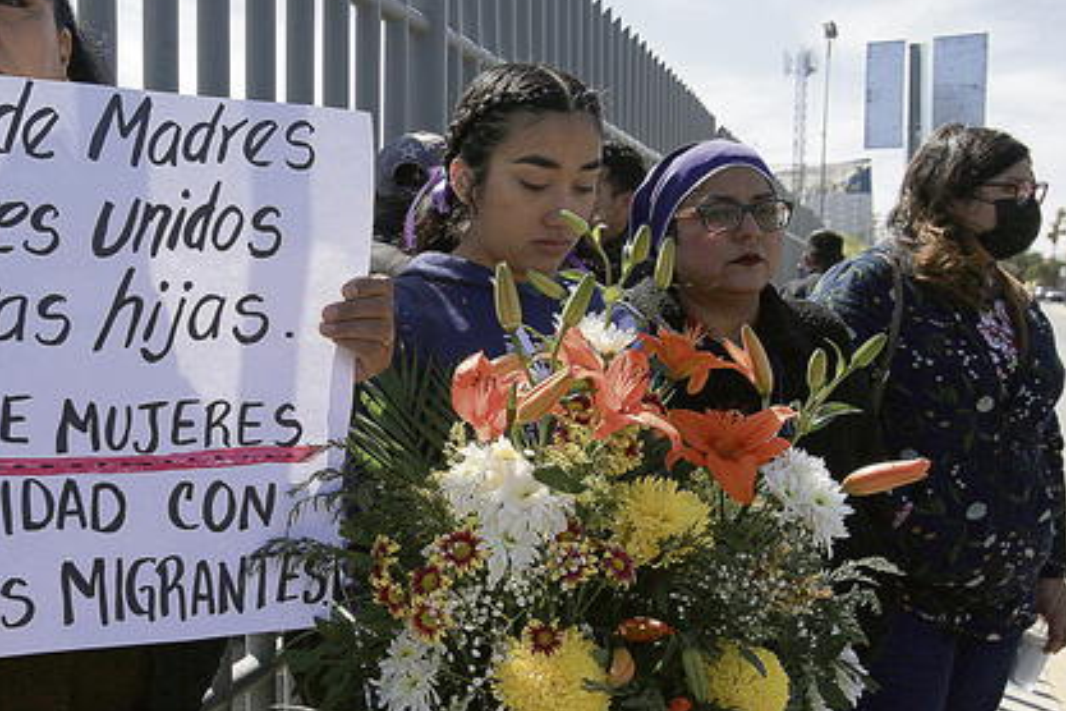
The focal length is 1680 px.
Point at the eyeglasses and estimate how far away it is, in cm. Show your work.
Position in the image: (737, 210)
Endpoints: (676, 216), (791, 213)
Apparent size = sqrt((791 - 676)^2 + (216 - 213)^2) = 115 px
Physical size: about 13.8 cm
Depth = focal length * physical size / apparent size = 1680 * 13.8 / 115 = 201.6 cm
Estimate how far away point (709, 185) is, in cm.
202.9
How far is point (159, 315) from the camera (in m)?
1.560
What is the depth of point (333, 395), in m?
1.602
